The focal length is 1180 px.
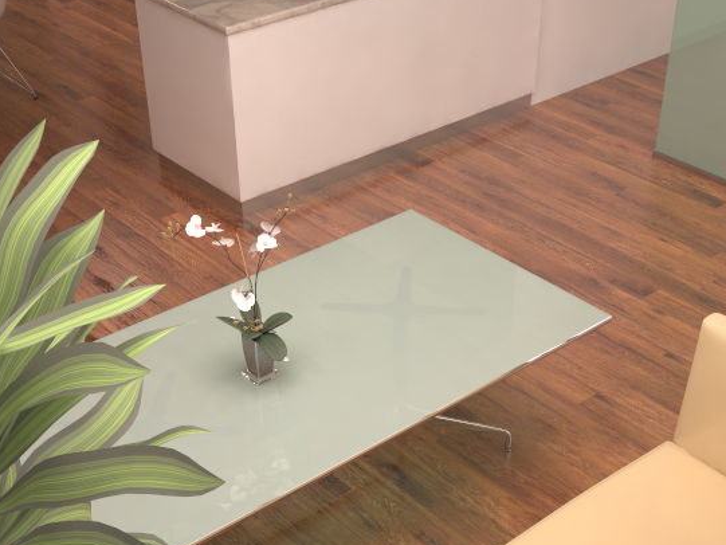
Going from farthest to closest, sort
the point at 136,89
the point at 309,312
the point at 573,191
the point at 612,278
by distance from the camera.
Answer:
the point at 136,89 > the point at 573,191 > the point at 612,278 > the point at 309,312

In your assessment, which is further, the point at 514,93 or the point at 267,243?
the point at 514,93

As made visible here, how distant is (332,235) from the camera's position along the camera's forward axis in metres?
5.30

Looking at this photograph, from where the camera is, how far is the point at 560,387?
432 centimetres

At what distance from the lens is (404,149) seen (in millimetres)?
5978

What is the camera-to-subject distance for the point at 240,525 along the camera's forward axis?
12.1ft

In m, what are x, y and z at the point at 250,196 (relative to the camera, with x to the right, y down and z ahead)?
(-0.51, -0.34, 5.40)

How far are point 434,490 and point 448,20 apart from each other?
2746mm

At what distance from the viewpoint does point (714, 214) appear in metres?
5.44

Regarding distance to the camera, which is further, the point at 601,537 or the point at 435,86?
the point at 435,86

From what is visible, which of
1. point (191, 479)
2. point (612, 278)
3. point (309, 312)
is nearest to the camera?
point (191, 479)

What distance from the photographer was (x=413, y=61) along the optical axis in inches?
226

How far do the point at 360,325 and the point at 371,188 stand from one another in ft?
6.90

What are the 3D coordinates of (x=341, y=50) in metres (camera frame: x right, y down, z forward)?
(-0.10, -0.99, 5.43)

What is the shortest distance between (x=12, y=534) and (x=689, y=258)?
159 inches

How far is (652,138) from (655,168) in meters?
0.34

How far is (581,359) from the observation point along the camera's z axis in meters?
4.47

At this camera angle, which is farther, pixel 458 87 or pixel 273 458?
pixel 458 87

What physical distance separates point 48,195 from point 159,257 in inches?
145

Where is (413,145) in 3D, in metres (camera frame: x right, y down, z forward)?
(0.26, -0.63, 6.01)

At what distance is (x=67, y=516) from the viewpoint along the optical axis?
5.50 ft

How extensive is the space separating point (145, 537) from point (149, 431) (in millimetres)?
1627

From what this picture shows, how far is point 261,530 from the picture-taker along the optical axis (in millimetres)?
3674
